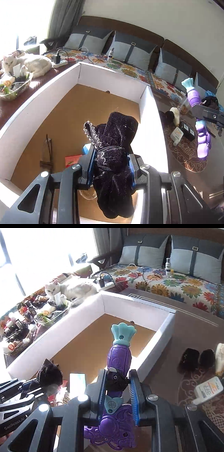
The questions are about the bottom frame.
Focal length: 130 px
Tell me the distance from the viewpoint to point <159, 238>.
Answer:
101.0 cm
The flowered cover seen at <187, 286>: less than 170 cm from camera? True or false?
Answer:
true
Does point <23, 304> appear deeper in the image than point <75, 349>? True or false?
Answer:
true
Report the depth value at point <138, 244>.
Answer:
114.5 cm
If I'm looking through this camera, how far away is point <138, 360>?
Answer:
25.1 cm
how far away is point <71, 247> from the camera in this shot
Answer:
254.3 cm
Find the distance between point <104, 284> and the camera.
Answer:
87.9 cm
How far are point <75, 349> and the flowered cover seen at <187, 286> from each other?
Answer:
89.1 cm
